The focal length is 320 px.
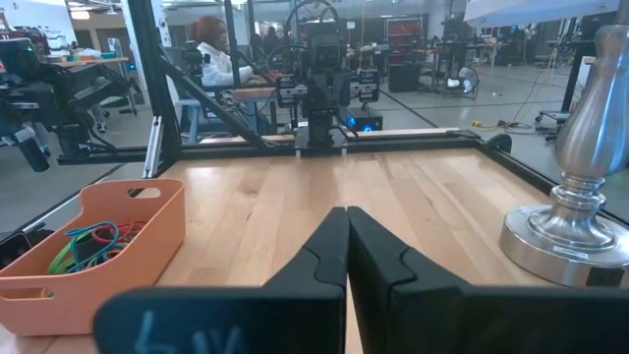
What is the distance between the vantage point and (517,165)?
0.609 meters

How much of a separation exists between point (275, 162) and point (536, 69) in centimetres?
479.1

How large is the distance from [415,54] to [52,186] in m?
4.213

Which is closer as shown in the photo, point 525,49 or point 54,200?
point 54,200

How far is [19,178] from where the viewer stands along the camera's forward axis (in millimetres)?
3046

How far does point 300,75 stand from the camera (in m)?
0.570

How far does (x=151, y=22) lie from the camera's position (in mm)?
653

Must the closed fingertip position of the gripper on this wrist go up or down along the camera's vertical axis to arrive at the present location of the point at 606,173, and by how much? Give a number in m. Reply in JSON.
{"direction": "up", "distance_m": 0.023}

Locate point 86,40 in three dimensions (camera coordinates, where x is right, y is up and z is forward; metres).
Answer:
(-2.760, 1.676, 3.880)

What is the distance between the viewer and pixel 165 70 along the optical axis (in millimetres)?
698

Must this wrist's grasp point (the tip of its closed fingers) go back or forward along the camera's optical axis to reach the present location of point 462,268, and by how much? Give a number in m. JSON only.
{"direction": "forward", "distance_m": 0.250}

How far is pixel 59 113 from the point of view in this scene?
0.702m

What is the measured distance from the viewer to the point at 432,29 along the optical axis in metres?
4.056

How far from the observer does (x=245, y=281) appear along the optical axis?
0.355m

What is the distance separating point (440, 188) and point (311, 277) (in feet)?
1.791

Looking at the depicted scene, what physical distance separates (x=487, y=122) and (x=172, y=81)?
3.426 meters

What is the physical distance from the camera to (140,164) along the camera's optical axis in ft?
2.535

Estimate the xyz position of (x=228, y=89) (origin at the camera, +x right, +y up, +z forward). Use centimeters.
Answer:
(-53.7, 56.0, 204.1)

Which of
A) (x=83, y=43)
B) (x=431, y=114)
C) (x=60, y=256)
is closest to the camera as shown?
(x=60, y=256)

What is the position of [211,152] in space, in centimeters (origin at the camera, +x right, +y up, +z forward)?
(-24.2, 6.0, 76.7)

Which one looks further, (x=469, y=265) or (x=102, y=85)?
(x=102, y=85)

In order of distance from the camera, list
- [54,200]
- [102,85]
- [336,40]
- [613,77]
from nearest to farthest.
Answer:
[613,77] → [336,40] → [102,85] → [54,200]

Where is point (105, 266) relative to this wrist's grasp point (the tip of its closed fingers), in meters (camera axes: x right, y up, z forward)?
(-0.185, -0.057, 0.159)

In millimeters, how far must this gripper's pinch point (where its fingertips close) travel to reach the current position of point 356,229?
20

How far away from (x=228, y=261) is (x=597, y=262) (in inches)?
15.38

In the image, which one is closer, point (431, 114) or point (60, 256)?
point (60, 256)

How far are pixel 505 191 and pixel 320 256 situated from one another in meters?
0.570
